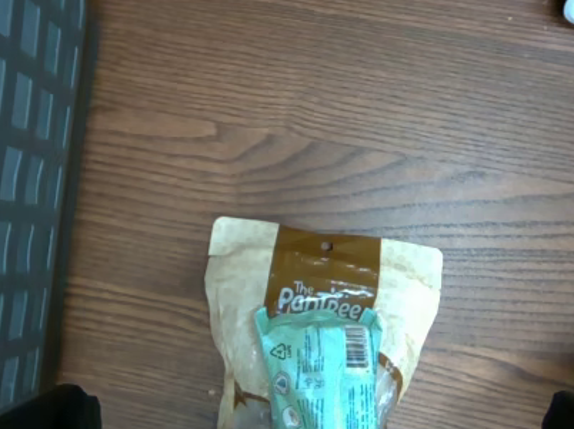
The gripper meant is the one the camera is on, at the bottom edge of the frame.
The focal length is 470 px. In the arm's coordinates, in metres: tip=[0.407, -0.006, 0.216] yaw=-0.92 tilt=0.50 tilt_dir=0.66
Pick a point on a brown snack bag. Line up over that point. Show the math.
Brown snack bag: pixel (329, 277)
Where the gripper would land: (315, 318)
Error right in the picture ~ 0.008 m
Error up in the picture ~ 0.024 m
Picture right, in the arm's axes = (cos(yaw), sin(yaw)) = (cos(-0.92), sin(-0.92)) = (0.606, -0.796)
Picture up, in the arm's axes = (-sin(yaw), cos(yaw)) = (0.796, 0.606)
Move = error right * picture right + error up * picture up = 0.008 * (0.606, -0.796) + 0.024 * (0.796, 0.606) = (0.024, 0.008) m
Goal = tip + move = (0.407, -0.006) + (0.024, 0.008) = (0.431, 0.002) m
Length of the move = sqrt(0.024**2 + 0.008**2) = 0.025 m
Already lined up (within 0.02 m)? 0.025 >= 0.02, so no
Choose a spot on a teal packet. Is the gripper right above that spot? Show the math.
Teal packet: pixel (329, 405)
Where the gripper would land: (315, 318)
Error right in the picture ~ 0.008 m
Error up in the picture ~ -0.049 m
Picture right, in the arm's axes = (cos(yaw), sin(yaw)) = (cos(-0.92), sin(-0.92)) = (0.606, -0.796)
Picture up, in the arm's axes = (-sin(yaw), cos(yaw)) = (0.796, 0.606)
Move = error right * picture right + error up * picture up = 0.008 * (0.606, -0.796) + (-0.049) * (0.796, 0.606) = (-0.034, -0.036) m
Goal = tip + move = (0.407, -0.006) + (-0.034, -0.036) = (0.373, -0.042) m
Length of the move = sqrt((-0.034)**2 + (-0.036)**2) = 0.050 m
Lined up (within 0.02 m)? 0.050 >= 0.02, so no
